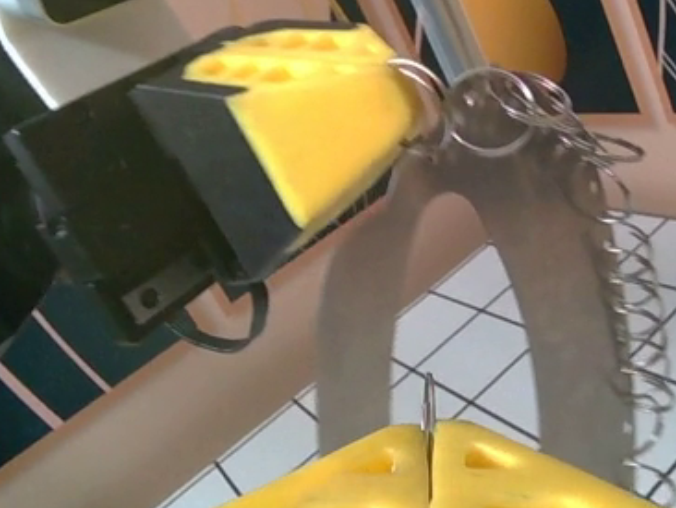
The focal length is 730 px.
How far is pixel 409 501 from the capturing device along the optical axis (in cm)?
7.2

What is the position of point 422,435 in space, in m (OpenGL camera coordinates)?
(0.010, -0.021, -0.087)

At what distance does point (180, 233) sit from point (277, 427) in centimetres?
60.0

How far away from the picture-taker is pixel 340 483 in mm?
77

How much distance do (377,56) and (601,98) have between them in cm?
66.4

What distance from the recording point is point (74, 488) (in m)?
0.785

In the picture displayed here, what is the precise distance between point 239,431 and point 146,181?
0.657 m

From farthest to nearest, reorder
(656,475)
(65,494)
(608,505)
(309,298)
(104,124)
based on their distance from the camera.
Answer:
1. (309,298)
2. (65,494)
3. (656,475)
4. (104,124)
5. (608,505)

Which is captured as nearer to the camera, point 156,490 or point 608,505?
point 608,505

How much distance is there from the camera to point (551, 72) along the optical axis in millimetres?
802

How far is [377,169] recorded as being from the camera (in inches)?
6.68

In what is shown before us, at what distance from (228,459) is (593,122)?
1.756 ft

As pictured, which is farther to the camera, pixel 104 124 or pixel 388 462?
pixel 104 124

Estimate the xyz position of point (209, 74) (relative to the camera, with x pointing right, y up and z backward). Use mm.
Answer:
(-32, 45, -184)

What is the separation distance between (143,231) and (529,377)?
509 mm

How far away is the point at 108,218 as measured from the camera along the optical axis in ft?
0.653

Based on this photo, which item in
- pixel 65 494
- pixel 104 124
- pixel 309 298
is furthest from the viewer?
pixel 309 298

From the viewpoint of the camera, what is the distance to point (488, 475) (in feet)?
0.250

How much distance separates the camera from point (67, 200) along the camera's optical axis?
0.630 ft

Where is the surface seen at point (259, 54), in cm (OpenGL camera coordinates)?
(-2.0, 5.1, -18.6)

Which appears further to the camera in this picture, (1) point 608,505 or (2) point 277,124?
(2) point 277,124

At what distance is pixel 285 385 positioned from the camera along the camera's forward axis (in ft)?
2.790

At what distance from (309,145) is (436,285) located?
0.721 metres
